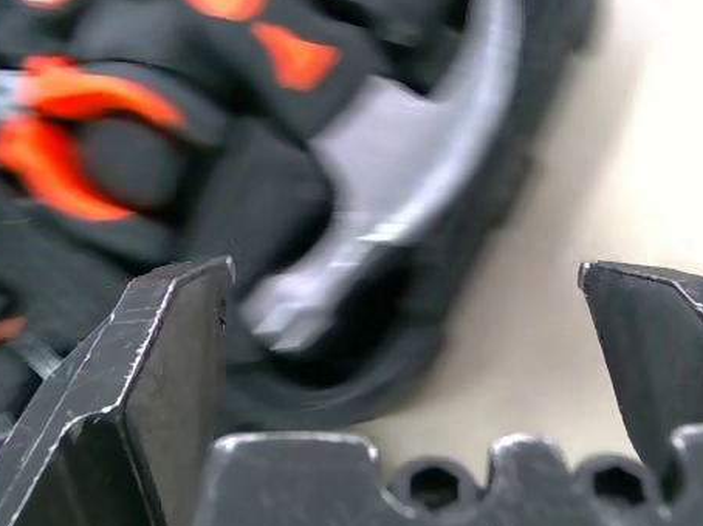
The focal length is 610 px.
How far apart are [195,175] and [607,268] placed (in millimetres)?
114

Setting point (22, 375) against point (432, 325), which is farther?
point (22, 375)

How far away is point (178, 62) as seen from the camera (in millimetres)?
174

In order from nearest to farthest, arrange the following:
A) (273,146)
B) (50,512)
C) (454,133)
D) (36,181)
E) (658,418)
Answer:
(50,512), (658,418), (454,133), (273,146), (36,181)

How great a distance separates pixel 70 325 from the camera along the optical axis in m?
0.178

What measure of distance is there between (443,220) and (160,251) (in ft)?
0.260

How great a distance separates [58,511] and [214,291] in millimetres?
45

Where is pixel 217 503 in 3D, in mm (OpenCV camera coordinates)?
(-11, 19, 50)

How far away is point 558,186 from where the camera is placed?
14.5 cm

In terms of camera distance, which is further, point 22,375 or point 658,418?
point 22,375

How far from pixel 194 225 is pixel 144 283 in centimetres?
8.8

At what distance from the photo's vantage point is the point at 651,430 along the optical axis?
8.4cm

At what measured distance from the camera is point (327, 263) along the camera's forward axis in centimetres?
13.8

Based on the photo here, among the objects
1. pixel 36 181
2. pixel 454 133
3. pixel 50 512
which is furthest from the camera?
pixel 36 181

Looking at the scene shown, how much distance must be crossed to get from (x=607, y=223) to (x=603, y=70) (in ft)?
0.128

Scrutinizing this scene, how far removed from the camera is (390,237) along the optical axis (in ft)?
0.431

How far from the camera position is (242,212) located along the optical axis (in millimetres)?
161

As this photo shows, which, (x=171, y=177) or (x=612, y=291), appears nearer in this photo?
(x=612, y=291)

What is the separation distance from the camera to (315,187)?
0.492 ft

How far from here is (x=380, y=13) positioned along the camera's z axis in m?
0.154

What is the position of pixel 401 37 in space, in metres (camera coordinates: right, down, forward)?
(0.013, -0.056, 0.151)

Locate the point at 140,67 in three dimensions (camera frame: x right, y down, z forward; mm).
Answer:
(-60, -56, 178)

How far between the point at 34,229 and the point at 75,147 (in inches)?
1.11
